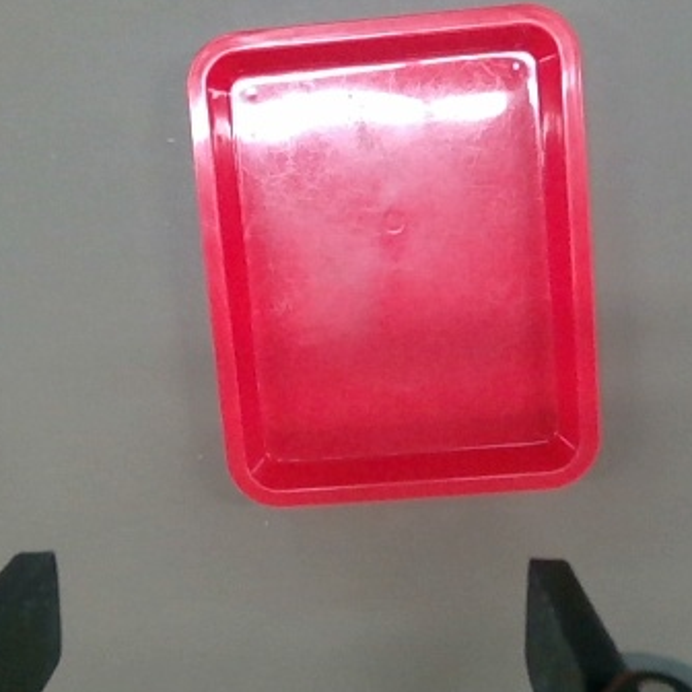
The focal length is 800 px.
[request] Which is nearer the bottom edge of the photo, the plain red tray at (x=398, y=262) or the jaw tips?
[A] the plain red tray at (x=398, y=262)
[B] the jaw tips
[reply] [B] the jaw tips
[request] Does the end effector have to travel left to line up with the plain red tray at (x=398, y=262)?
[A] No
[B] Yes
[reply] [A] No
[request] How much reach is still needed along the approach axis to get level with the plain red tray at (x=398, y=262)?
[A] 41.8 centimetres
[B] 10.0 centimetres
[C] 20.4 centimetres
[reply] [A] 41.8 centimetres
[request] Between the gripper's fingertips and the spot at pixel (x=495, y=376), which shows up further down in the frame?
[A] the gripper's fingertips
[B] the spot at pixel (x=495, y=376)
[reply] [A] the gripper's fingertips
